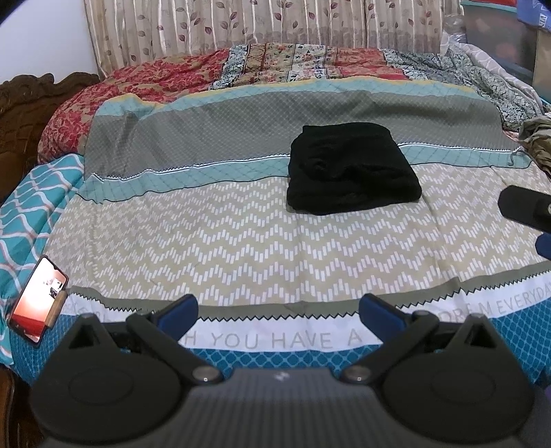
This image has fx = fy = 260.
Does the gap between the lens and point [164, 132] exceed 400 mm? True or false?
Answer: True
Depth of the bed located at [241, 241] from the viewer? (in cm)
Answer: 37.9 cm
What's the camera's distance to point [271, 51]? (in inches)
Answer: 34.4 in
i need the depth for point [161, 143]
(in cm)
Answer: 63.0 cm
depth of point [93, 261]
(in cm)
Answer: 38.7 cm
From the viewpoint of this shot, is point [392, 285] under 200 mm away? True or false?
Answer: False
